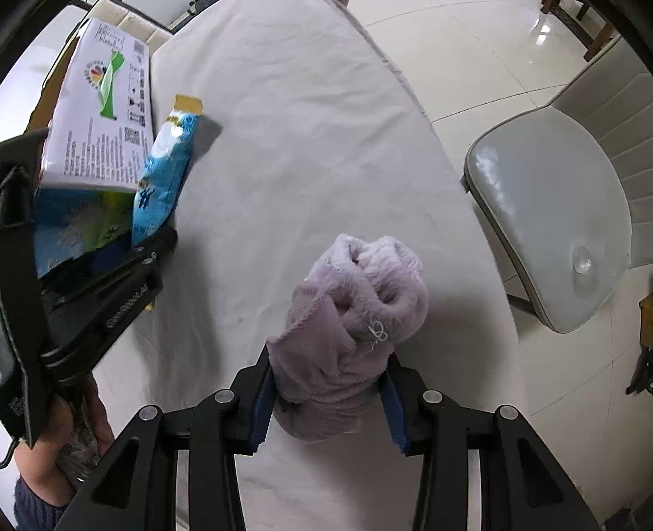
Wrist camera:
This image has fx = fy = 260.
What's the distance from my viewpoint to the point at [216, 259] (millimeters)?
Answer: 177
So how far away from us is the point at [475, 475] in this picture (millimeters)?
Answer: 123
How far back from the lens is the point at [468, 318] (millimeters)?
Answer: 136
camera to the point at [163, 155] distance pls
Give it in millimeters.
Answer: 157
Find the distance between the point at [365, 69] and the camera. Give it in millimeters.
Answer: 144
